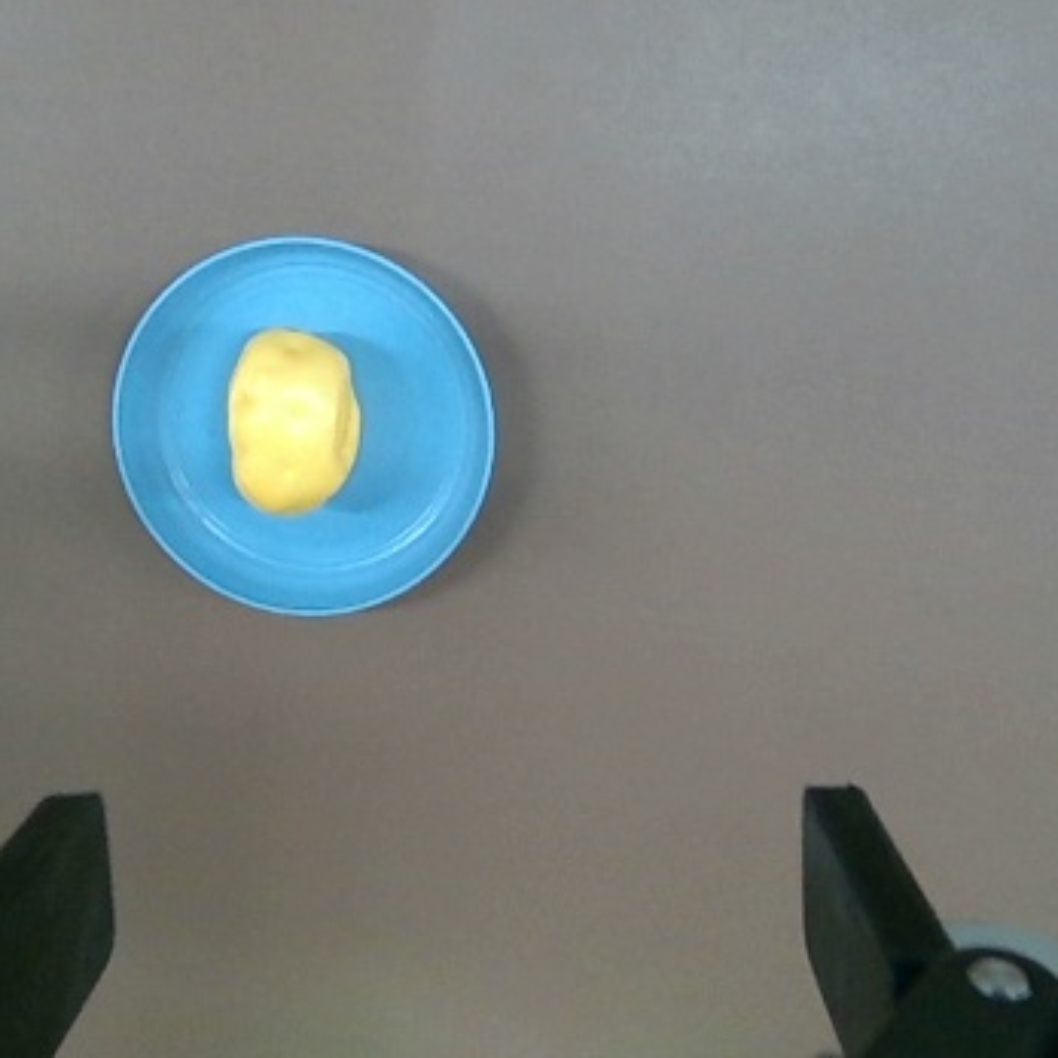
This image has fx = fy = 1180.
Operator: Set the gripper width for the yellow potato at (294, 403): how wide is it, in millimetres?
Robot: 63
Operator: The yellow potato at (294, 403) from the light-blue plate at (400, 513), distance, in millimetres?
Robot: 94
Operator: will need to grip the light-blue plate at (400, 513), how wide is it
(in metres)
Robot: 0.201
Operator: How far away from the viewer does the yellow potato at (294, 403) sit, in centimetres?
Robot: 56.1
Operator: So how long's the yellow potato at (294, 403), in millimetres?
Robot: 89
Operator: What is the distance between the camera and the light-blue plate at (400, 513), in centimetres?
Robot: 62.0
